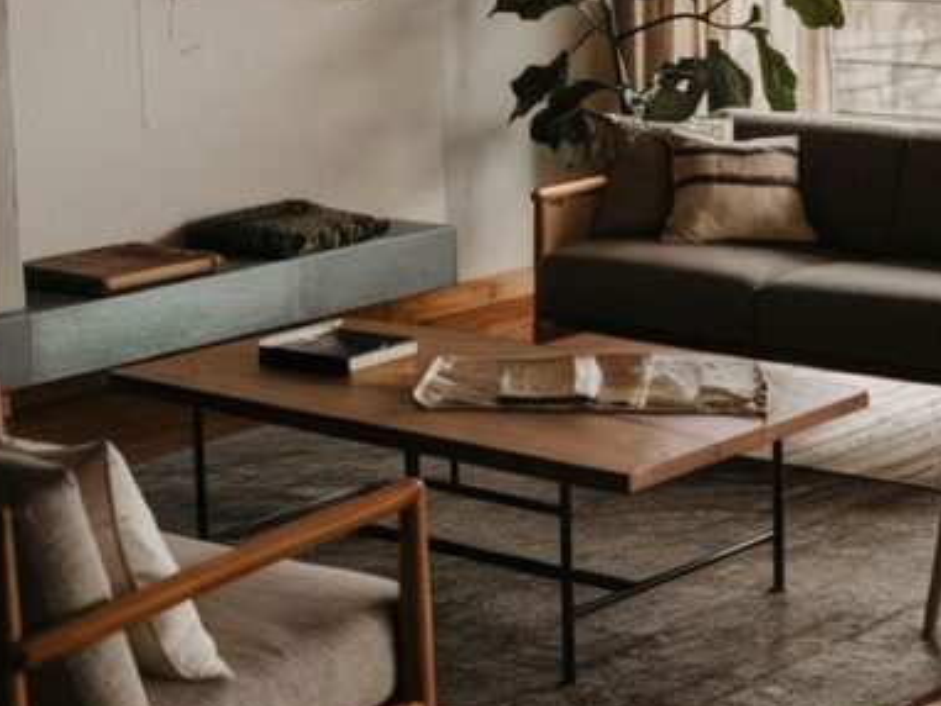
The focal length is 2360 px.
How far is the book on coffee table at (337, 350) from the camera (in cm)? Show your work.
Edges: (257, 350), (417, 350)
True size: about 33.2 cm
Apparent size = 417 - 257 = 160 px
Depth = focal length * true size / apparent size = 2360 * 33.2 / 160 = 489.7 cm
